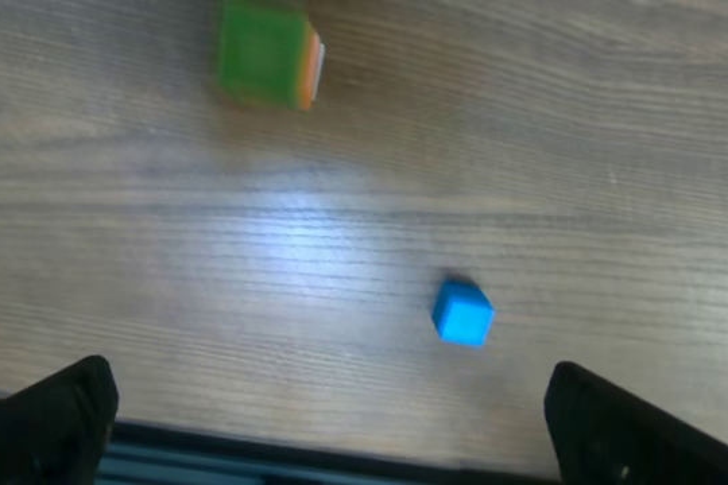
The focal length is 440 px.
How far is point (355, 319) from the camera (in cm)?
28.0
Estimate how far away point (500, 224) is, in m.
0.26
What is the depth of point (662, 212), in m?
0.26
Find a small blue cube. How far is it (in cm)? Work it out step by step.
Position in the image: (464, 313)
Endpoints: (453, 343), (472, 285)
Apparent span = √((472 − 453)² + (343 − 285)²) = 61 px
Real span ≈ 3.7 cm
Distance from the camera = focal length × real span ÷ apparent span = 440 × 3.7 ÷ 61 = 26.7 cm
